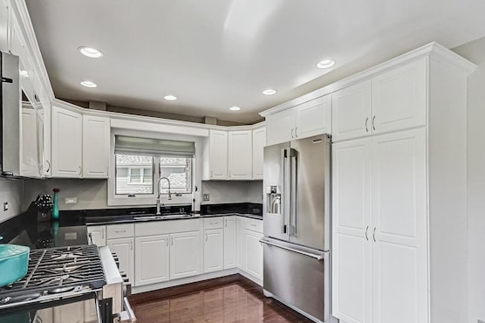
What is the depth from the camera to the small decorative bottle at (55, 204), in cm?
327.9
